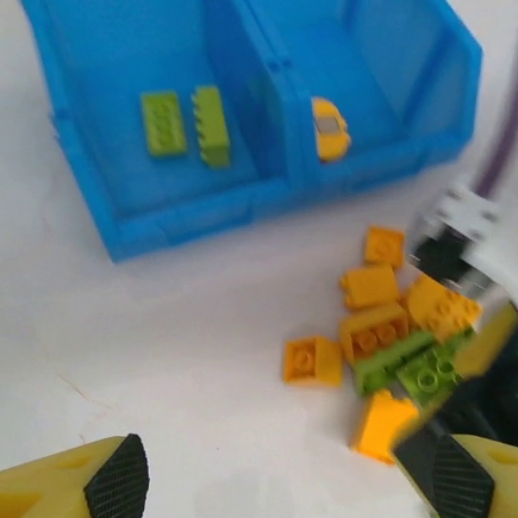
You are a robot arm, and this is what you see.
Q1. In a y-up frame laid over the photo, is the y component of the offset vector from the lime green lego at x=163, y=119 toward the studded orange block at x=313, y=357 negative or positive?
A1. negative

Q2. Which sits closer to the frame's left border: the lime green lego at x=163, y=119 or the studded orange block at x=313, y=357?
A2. the lime green lego

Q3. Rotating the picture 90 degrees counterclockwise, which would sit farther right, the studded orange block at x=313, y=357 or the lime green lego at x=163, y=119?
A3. the studded orange block

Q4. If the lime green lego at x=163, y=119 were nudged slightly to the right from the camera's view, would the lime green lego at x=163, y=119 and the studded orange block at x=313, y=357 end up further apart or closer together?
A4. closer together

